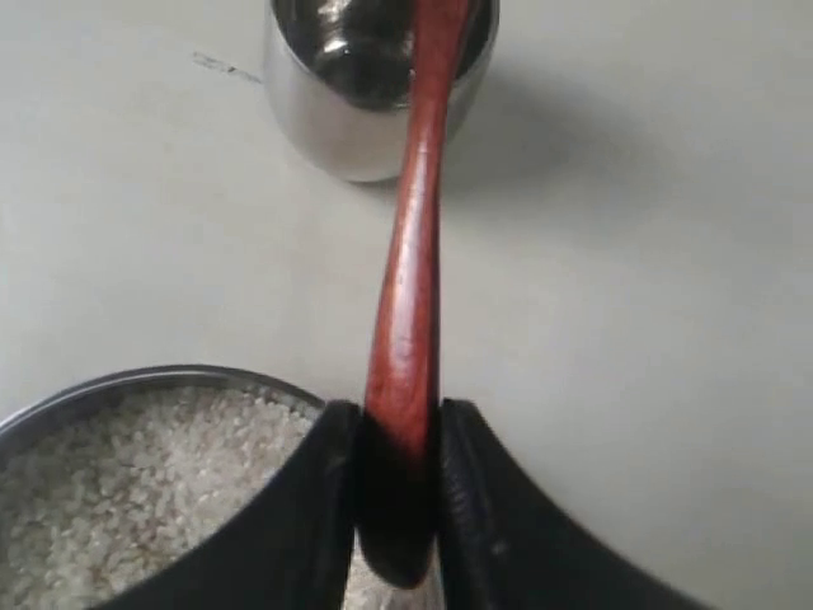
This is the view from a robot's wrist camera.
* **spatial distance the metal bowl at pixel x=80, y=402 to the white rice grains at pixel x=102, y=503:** 0.035m
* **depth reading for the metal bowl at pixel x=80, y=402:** 0.164m
